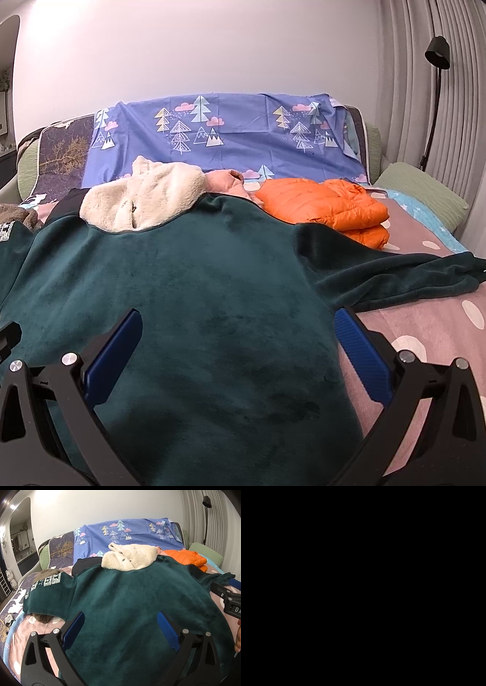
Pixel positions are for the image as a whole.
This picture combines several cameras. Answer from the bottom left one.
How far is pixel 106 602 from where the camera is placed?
0.257 m

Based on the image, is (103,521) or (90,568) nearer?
(90,568)

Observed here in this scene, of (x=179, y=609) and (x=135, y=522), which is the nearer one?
(x=179, y=609)

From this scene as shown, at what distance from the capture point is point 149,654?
145 millimetres

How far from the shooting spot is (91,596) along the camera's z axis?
274mm

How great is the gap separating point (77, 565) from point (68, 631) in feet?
1.495

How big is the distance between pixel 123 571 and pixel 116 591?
8.2 centimetres

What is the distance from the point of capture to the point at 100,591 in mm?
281

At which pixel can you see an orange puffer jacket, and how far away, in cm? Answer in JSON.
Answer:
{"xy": [186, 558], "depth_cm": 38.3}

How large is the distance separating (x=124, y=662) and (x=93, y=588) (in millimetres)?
237

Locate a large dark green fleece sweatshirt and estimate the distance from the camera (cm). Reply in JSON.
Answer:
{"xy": [128, 598], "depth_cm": 25.6}

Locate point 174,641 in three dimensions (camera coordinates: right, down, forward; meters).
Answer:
(0.050, 0.051, 0.062)

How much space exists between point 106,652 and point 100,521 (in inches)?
51.09

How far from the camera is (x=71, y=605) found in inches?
9.74

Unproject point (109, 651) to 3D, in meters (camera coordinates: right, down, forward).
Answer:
(-0.022, 0.143, 0.162)

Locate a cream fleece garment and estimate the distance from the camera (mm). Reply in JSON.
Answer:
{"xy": [129, 558], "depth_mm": 343}

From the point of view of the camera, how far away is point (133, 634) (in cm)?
18.6

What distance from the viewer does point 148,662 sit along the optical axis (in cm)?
13.2

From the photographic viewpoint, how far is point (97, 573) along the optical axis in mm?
324

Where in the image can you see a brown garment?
(42, 618)

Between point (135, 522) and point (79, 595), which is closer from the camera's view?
point (79, 595)
